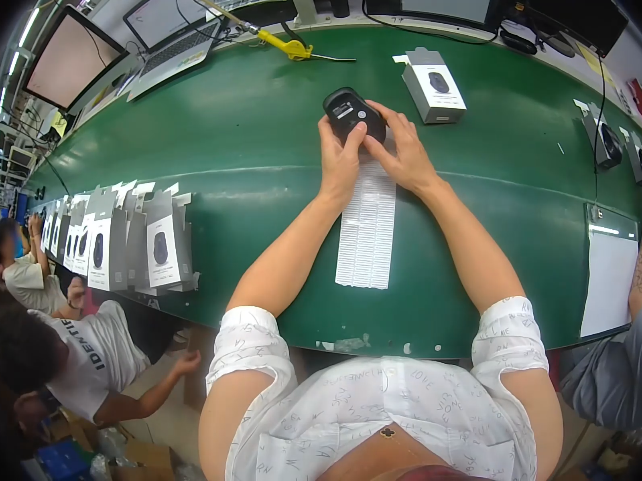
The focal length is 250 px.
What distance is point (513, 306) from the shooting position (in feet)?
0.789

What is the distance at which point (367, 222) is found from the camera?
372mm

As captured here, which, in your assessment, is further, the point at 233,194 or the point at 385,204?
the point at 233,194

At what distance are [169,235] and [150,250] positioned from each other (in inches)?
2.11

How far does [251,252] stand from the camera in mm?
407

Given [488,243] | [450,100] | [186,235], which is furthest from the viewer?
[186,235]

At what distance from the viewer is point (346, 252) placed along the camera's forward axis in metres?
0.377

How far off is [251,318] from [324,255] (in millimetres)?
144

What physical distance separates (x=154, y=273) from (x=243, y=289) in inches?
6.51

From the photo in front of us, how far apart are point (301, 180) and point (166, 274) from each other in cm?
27.0

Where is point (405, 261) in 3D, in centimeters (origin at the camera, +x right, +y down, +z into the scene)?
(12.8, 3.1, 36.0)

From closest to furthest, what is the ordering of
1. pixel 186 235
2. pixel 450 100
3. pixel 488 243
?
pixel 488 243, pixel 450 100, pixel 186 235

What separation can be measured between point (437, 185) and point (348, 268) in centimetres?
18.0

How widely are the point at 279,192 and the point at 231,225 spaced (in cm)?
10.5

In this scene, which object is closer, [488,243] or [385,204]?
[488,243]

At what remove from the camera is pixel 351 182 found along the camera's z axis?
12.43 inches

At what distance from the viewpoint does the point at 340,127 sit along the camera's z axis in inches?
12.56

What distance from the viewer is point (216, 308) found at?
41.8cm

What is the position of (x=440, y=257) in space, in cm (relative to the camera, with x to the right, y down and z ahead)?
(18.5, 2.6, 35.1)

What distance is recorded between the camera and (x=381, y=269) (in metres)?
0.364

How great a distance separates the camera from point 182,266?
13.71 inches

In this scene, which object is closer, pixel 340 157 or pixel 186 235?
pixel 340 157

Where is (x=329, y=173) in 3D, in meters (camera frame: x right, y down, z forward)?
(0.011, -0.088, 0.318)
